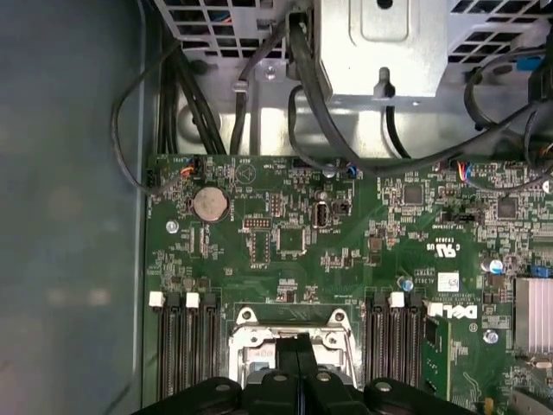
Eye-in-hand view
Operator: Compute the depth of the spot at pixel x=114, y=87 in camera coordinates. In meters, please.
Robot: 0.170
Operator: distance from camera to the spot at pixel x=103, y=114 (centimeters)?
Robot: 16.0
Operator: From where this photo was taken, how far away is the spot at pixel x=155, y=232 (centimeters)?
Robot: 20.8
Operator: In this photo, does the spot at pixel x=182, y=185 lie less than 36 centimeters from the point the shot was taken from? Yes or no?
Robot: yes
